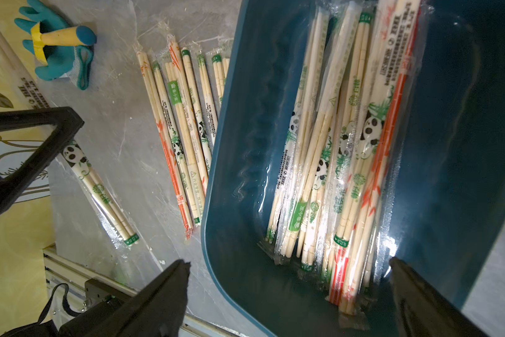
How far is the dark teal plastic tray seen at x=496, y=75 from where the picture was taken? Give it in centimeters. A rough figure will do. Answer in a sentence. Answer: It's 13 cm away.
Horizontal alignment with the dark teal plastic tray seen at x=496, y=75 requires moving which way, left or right? Tell me briefly. Answer: Easy: right.
